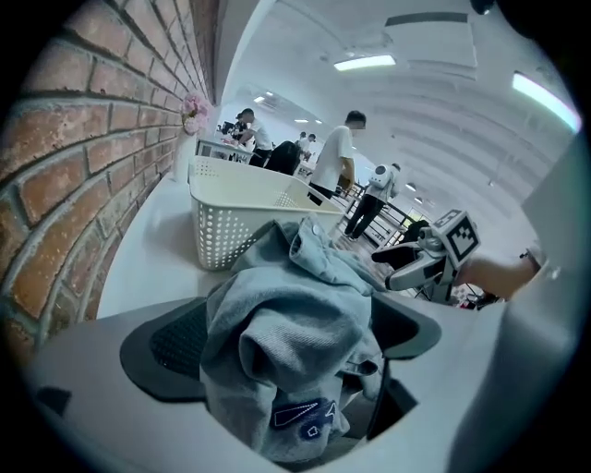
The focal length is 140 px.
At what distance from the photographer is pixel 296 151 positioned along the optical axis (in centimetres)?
190.9

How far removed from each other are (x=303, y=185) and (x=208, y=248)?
0.376 m

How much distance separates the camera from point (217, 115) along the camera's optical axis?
6.518ft

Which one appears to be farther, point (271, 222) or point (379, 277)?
point (379, 277)

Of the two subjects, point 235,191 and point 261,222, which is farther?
point 235,191

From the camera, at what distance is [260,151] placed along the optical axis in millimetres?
2175

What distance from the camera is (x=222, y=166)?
0.319m

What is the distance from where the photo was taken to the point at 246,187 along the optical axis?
399mm

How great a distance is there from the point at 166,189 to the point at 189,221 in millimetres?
188

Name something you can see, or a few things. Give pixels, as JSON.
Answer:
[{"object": "denim", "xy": [295, 297]}]

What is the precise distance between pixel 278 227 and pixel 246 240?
6.1cm

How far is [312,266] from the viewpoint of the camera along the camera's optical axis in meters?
0.144

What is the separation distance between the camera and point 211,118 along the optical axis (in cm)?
195.3

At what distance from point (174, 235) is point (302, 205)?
37.6 cm

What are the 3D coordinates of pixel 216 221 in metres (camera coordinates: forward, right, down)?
(0.161, -0.095, -0.015)

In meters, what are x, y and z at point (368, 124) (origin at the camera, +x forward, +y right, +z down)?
(3.250, 2.312, -3.304)

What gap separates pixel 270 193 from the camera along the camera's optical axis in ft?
1.533
